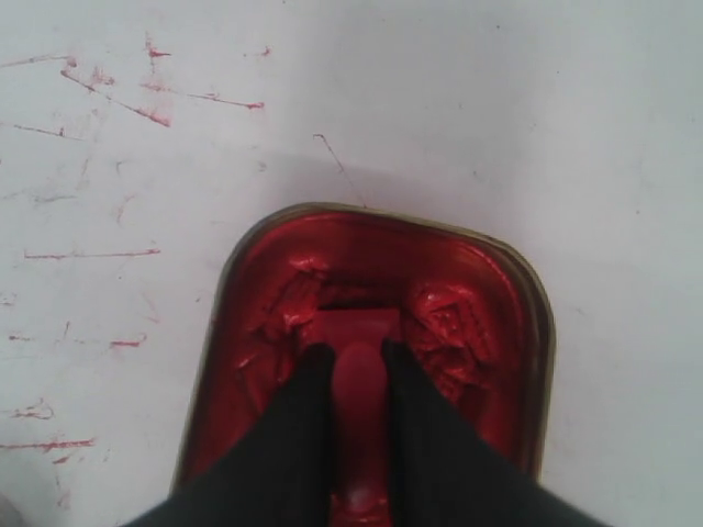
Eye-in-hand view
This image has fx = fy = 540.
**Compared with the point at x=205, y=199, is the point at x=445, y=329 closer to the camera? (Y/N)**
Y

**How much distance separates the camera from the point at x=365, y=68?**
About 18.9 centimeters

**Kindly provide the distance between the point at x=141, y=248 and the point at x=205, y=199.**
About 2.5 centimeters

**How far does the point at x=365, y=68 sit from the point at x=266, y=77?**
About 3.4 centimeters

**How far is the point at x=141, y=248 from where the picture was taken?**
About 17.2 centimeters

**What depth would a depth sensor at the camera report for the point at x=424, y=178?**
About 18.2 centimeters

**How far apart, point to point, are the point at x=424, y=178 and the point at x=544, y=270?**
About 4.9 centimeters

